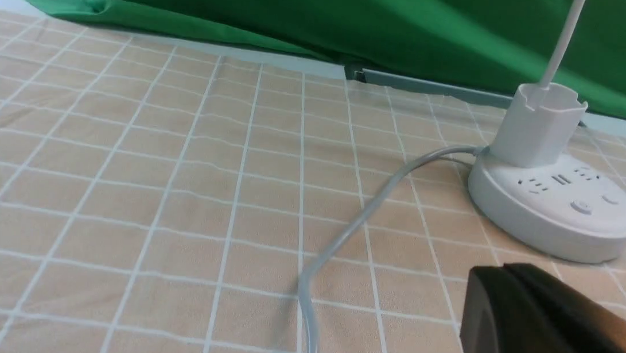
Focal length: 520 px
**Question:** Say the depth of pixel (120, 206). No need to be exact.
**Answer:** About 341 mm.

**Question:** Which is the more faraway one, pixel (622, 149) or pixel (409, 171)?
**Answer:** Pixel (622, 149).

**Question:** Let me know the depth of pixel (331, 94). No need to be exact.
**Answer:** About 554 mm.

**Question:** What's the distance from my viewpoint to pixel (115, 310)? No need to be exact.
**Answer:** About 273 mm.

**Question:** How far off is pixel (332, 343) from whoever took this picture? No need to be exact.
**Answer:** About 285 mm.

